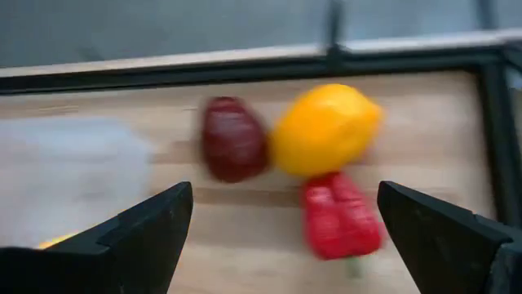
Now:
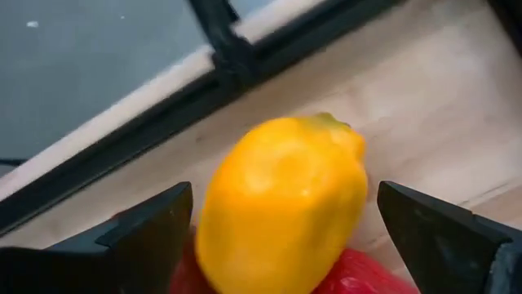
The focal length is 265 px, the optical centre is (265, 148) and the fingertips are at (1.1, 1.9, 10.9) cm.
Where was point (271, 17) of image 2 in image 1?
[374, 45]
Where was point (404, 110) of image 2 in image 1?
[405, 126]
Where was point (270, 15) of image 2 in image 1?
[374, 44]
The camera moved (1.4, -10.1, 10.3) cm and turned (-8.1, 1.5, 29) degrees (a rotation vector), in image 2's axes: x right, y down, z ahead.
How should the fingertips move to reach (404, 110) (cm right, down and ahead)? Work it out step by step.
Same point in image 1: (405, 126)
Lens distortion: small
Without the rotation = (405, 126) rotated by (8.1, -1.5, -29) degrees = (364, 24)
Shift in y = 24 - 110 = -86 px
Pixels from centre = 24 - 148 = -124 px
Depth = (focal length × move down - pixels from centre × move ahead) / shift = (265 × (-10.1) - (-124) × 10.3) / (-86) = (-2676.5 - (-1277.2)) / (-86) = -1399.3 / (-86) = 16.3 cm
Right of the camera = (x - centre x) × depth / focal length = (404 - 265) × 16.3 / 265 = 8.5 cm
Down from the camera = (y - centre y) × depth / focal length = (110 - 148) × 16.3 / 265 = -2.3 cm
From the fingertips = (right, down, depth) - fingertips = (8.5, -2.3, 16.3) - (1.1, 1.9, 10.9) = (7.4, -4.2, 5.4) cm
Between the fingers? no
